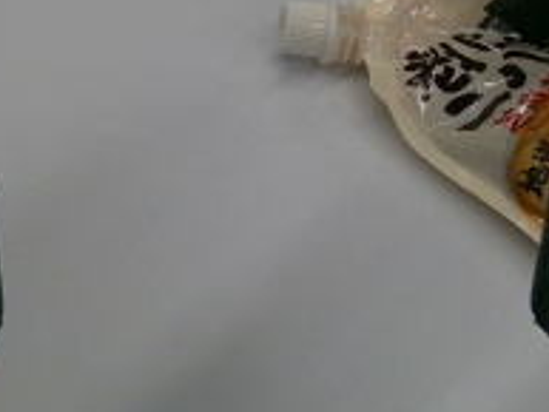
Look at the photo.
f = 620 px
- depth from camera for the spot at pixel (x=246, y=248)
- 6.9 inches
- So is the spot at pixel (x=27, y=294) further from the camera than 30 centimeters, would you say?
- No
